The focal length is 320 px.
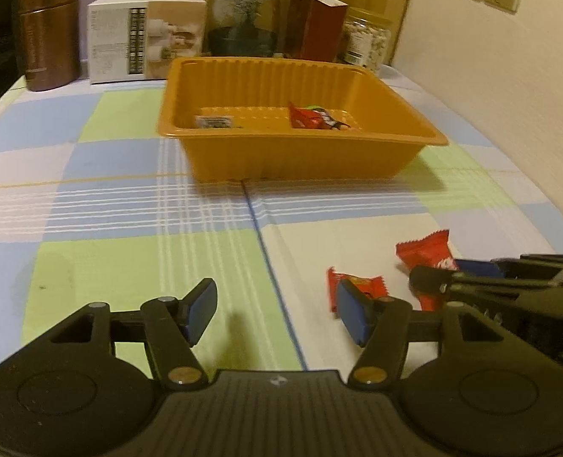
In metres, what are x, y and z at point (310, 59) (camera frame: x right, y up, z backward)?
(0.054, 0.306, -0.517)

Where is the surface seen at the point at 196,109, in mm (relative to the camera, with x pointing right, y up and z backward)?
(-109, 151, -375)

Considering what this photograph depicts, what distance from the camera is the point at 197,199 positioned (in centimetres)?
26.6

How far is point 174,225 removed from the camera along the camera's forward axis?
24.0 cm

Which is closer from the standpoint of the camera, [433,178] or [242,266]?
[242,266]

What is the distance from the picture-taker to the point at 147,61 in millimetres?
410

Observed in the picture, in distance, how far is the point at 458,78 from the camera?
525mm

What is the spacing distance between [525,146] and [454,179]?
22.1 cm

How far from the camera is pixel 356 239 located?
26.0 centimetres

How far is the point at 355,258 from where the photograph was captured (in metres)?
0.245

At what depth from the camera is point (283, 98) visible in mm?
405

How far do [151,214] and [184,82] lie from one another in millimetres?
177

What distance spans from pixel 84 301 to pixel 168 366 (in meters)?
0.154

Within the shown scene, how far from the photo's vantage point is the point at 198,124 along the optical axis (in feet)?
1.020

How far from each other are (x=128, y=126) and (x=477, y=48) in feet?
2.037

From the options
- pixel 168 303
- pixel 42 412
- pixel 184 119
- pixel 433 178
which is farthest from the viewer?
pixel 433 178

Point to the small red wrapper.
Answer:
[365,285]

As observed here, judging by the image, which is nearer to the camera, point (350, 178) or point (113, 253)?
point (113, 253)
